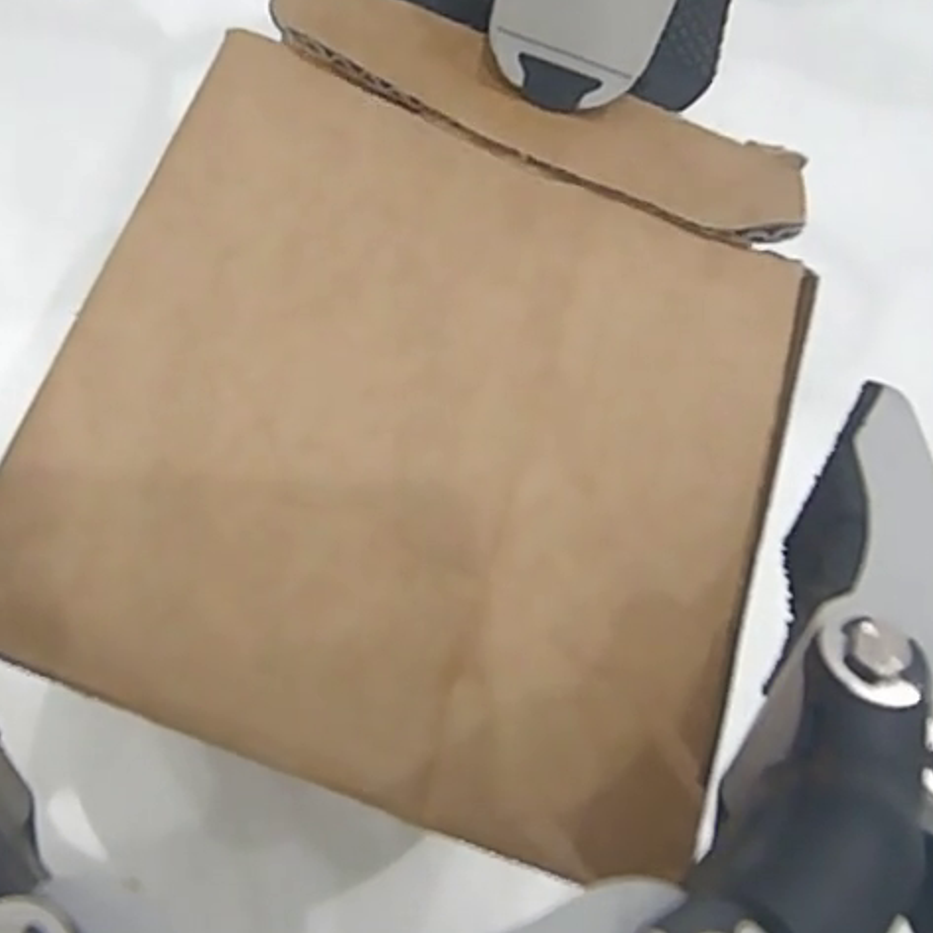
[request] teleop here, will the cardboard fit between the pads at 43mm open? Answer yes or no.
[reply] no
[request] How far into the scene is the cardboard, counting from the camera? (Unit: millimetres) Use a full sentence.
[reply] The scene depth at the cardboard is 107mm.
